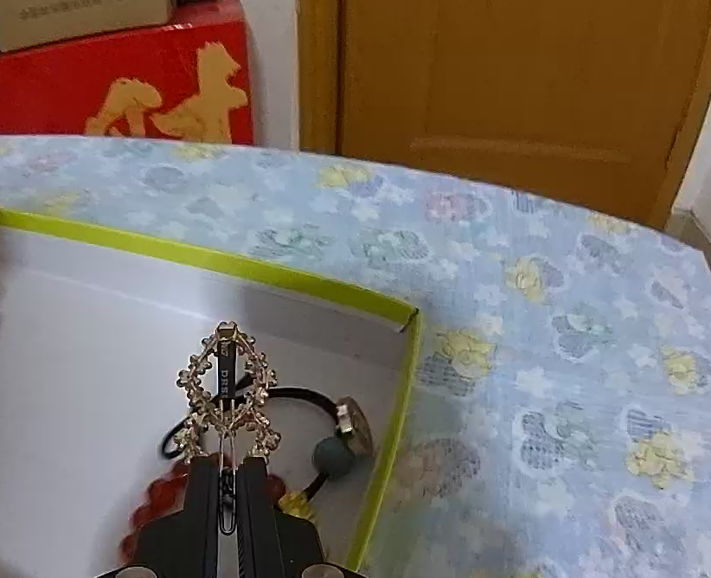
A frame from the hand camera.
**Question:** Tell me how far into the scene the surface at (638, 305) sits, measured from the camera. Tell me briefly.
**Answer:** The depth of the surface at (638, 305) is 24.5 cm.

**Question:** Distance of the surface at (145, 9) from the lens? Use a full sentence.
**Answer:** From the viewpoint of this photo, the surface at (145, 9) is 59.5 cm away.

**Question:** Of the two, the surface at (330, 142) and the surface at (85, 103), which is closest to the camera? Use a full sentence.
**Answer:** Comparing how far the surface at (330, 142) and the surface at (85, 103) are from the camera, the nearer is the surface at (85, 103).

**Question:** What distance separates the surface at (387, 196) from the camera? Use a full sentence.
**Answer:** In camera coordinates, the surface at (387, 196) has a depth of 28.6 cm.

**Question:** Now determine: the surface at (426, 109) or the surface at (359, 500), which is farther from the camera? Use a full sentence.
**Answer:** From the camera's viewpoint, the farther of the surface at (426, 109) and the surface at (359, 500) is the surface at (426, 109).

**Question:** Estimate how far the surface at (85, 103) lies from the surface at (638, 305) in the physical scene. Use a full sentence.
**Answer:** The surface at (638, 305) and the surface at (85, 103) are 70.2 cm apart.

